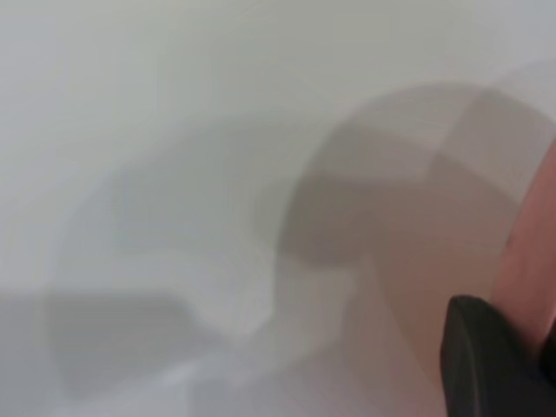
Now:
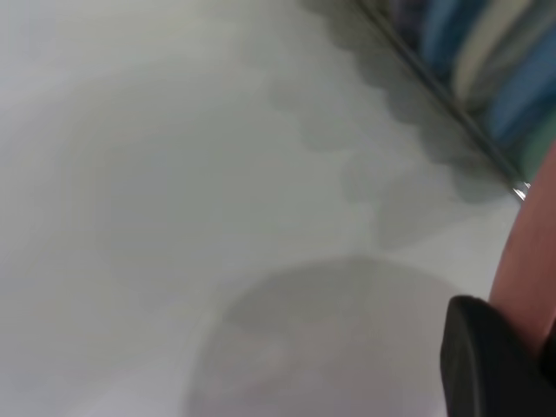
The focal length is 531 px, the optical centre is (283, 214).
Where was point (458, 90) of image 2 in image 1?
out of view
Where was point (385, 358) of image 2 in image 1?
out of view
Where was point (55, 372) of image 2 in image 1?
[366, 121]
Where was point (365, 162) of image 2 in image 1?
out of view
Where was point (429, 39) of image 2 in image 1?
out of view
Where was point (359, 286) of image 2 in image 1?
out of view
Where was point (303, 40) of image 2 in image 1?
out of view
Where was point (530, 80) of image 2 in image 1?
out of view
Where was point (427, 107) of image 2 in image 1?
out of view
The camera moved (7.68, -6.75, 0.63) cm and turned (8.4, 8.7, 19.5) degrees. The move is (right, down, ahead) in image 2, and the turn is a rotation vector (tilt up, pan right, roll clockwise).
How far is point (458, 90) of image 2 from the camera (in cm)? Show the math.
Same point in image 1: out of view, so can't triangulate
Estimated depth ≈ 36.4 cm
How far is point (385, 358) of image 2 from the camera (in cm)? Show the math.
Same point in image 1: out of view, so can't triangulate
Estimated depth ≈ 26.7 cm
